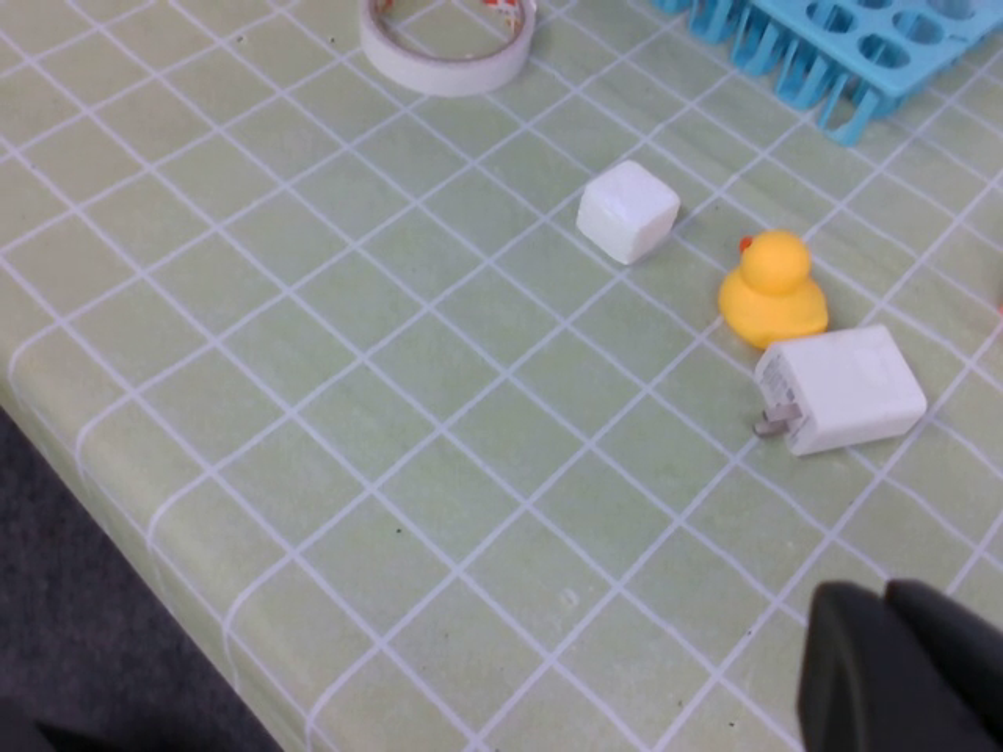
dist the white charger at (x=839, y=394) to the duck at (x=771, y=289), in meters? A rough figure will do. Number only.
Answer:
0.06
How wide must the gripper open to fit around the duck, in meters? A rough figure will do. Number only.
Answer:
0.04
